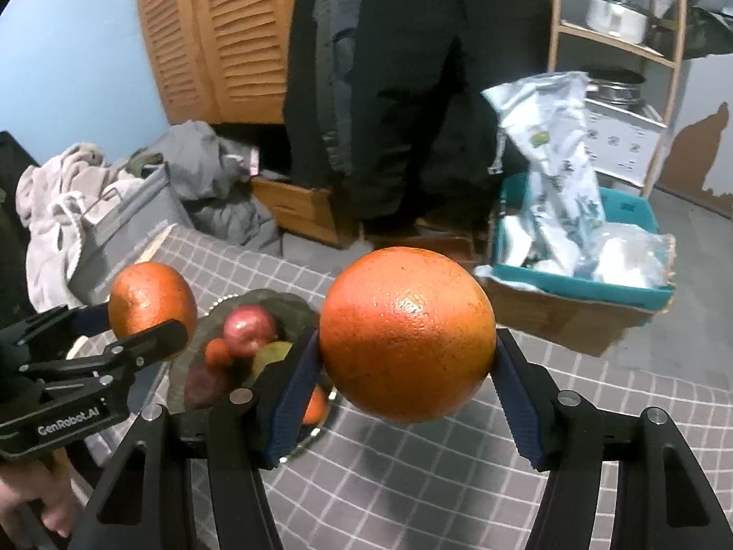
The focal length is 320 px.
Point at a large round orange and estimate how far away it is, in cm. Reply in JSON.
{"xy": [408, 335], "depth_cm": 9.0}
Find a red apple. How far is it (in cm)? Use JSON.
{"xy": [248, 326], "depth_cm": 35.1}
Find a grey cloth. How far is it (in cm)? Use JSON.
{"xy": [207, 172], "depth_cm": 74.2}
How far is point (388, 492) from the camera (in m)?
0.254
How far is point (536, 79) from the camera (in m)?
0.422
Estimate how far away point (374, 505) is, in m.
0.244
